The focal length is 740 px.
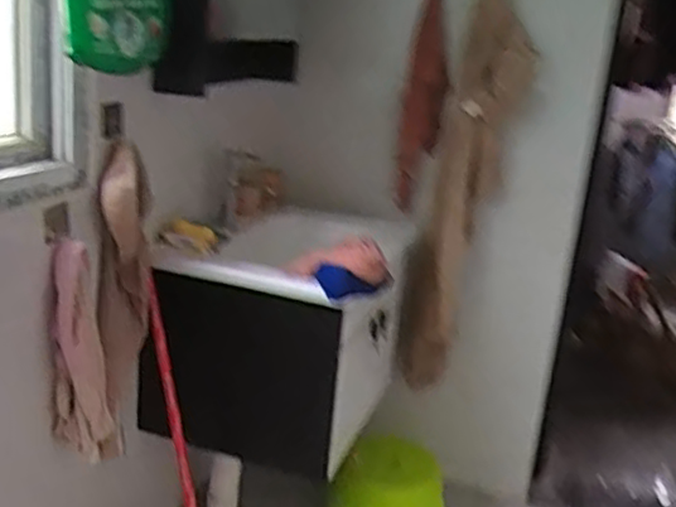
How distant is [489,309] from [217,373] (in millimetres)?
760

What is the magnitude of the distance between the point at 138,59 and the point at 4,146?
29.4 cm

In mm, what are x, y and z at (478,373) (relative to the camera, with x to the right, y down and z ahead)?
(375, 322, 2019)

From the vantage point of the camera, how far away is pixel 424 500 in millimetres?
1798

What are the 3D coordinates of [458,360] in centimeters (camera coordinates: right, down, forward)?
(32.1, 28.5, 201.4)

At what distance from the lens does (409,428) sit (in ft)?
6.798

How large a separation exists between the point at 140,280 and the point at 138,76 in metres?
0.401

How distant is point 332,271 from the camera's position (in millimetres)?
1452

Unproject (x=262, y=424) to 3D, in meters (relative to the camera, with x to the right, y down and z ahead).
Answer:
(-0.171, 0.387, 1.678)

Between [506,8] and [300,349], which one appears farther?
[506,8]

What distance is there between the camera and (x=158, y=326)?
1514 millimetres

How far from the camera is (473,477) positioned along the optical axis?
2088 mm

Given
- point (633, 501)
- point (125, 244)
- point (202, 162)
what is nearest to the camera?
point (125, 244)

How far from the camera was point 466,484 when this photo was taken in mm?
2092

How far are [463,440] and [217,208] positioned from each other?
0.927m

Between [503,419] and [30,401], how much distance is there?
1.258 meters

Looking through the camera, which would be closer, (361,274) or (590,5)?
(361,274)

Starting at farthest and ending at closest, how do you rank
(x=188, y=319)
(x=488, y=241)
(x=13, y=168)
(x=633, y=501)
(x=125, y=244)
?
(x=633, y=501) > (x=488, y=241) > (x=188, y=319) > (x=125, y=244) > (x=13, y=168)

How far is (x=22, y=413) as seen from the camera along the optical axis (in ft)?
4.371

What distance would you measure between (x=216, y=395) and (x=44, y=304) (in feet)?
1.694

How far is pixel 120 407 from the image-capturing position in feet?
5.229

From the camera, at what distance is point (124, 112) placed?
1424mm

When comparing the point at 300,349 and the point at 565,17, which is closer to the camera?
the point at 300,349
